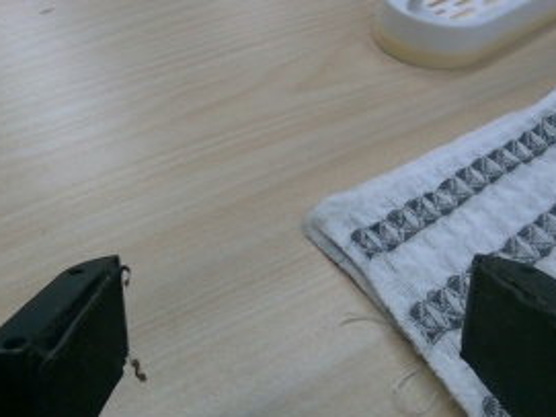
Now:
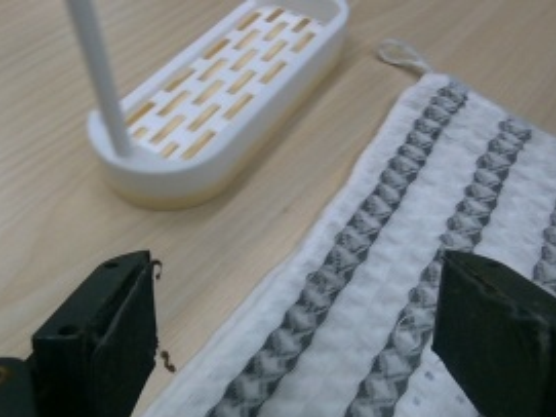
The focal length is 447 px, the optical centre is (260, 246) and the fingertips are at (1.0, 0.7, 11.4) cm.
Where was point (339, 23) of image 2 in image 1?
out of view
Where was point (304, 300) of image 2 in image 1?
[538, 130]
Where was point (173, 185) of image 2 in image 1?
[437, 40]
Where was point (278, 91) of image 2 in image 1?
out of view
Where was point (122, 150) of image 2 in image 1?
[410, 7]
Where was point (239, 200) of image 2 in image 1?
[483, 70]
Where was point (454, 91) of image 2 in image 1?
out of view
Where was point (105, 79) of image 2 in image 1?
out of view
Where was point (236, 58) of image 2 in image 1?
out of view
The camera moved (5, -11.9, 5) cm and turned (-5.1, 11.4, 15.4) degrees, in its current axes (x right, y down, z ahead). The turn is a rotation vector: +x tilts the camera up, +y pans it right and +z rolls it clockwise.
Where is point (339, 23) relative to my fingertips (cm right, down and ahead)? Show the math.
Match in image 1: out of view, so can't triangulate
Estimated depth ≈ 23.1 cm
Right of the camera = (x - centre x) × depth / focal length = (339 - 260) × 23.1 / 447 = 4.1 cm
Down from the camera = (y - centre y) × depth / focal length = (23 - 246) × 23.1 / 447 = -11.5 cm
Offset = (right, down, depth) - fingertips = (4.1, -11.5, 23.1) - (1.0, 0.7, 11.4) = (3.1, -12.2, 11.7) cm
Would closing now pinch that exact spot? no
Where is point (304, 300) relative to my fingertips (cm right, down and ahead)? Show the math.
Match in image 1: (538, 130)
Lens distortion: small
Without the rotation = (538, 130) rotated by (5.1, -11.4, -15.4) degrees = (393, 44)
Parallax in y = 44 - 300 = -256 px
Pixels from centre = 44 - 246 = -202 px
Depth = (focal length × move down - pixels from centre × move ahead) / parallax = (447 × (-11.9) - (-202) × 5) / (-256) = (-5319.3 - (-1010)) / (-256) = -4309.3 / (-256) = 16.8 cm
Right of the camera = (x - centre x) × depth / focal length = (304 - 260) × 16.8 / 447 = 1.7 cm
Down from the camera = (y - centre y) × depth / focal length = (300 - 246) × 16.8 / 447 = 2.0 cm
Offset = (right, down, depth) - fingertips = (1.7, 2.0, 16.8) - (1.0, 0.7, 11.4) = (0.7, 1.3, 5.4) cm
Would closing now pinch that exact spot? no
